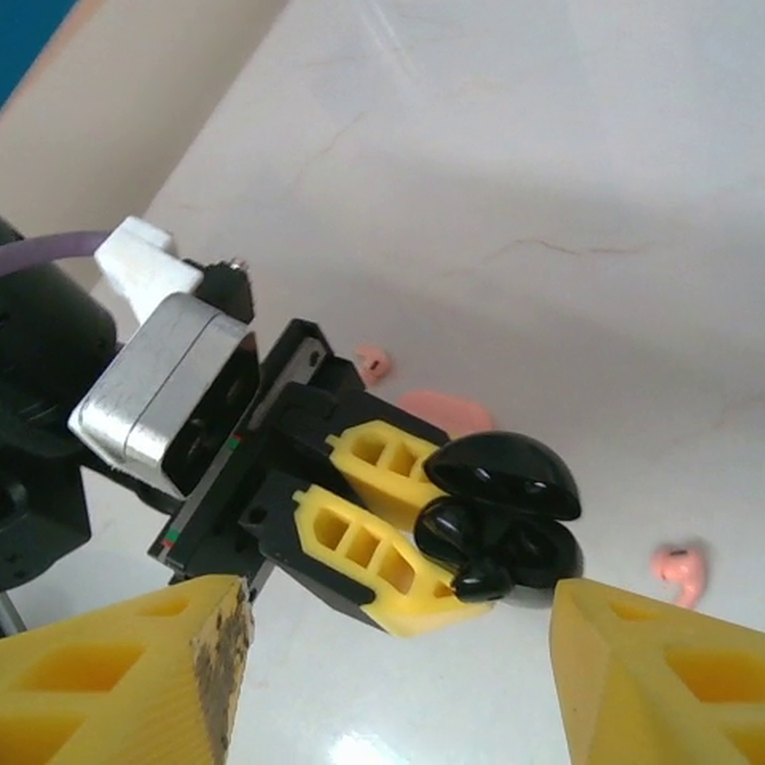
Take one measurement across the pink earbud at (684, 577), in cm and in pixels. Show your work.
True size ~ 1.9 cm
Edges: (659, 577), (706, 577)
Size in the image = 706 - 659 = 47 px
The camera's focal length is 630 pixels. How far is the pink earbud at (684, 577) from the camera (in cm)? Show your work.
Distance from the camera = focal length * true size / size in the image = 630 * 1.9 / 47 = 25.5 cm
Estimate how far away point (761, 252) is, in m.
0.308
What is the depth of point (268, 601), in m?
0.372
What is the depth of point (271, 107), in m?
0.583
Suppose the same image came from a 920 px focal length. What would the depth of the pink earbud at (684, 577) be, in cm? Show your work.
Distance from the camera = focal length * true size / size in the image = 920 * 1.9 / 47 = 37.2 cm
